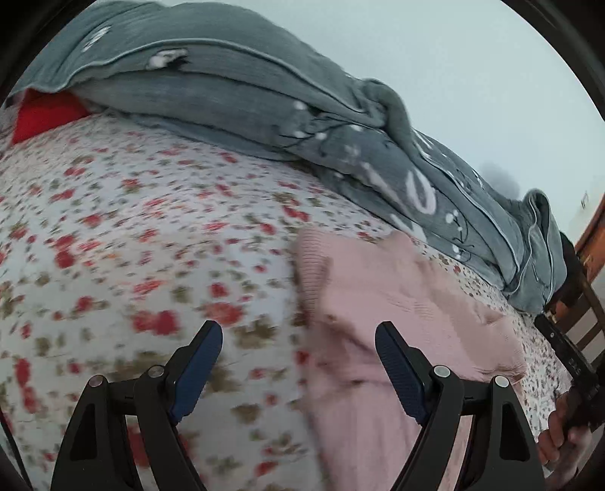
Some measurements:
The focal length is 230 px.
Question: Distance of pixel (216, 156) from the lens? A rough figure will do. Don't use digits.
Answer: three hundred thirty millimetres

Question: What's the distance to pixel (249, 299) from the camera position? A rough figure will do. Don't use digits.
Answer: one hundred seventy millimetres

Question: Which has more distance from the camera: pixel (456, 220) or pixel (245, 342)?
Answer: pixel (456, 220)

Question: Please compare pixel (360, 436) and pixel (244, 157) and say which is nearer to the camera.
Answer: pixel (360, 436)

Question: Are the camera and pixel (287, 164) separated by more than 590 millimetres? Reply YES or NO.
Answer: NO

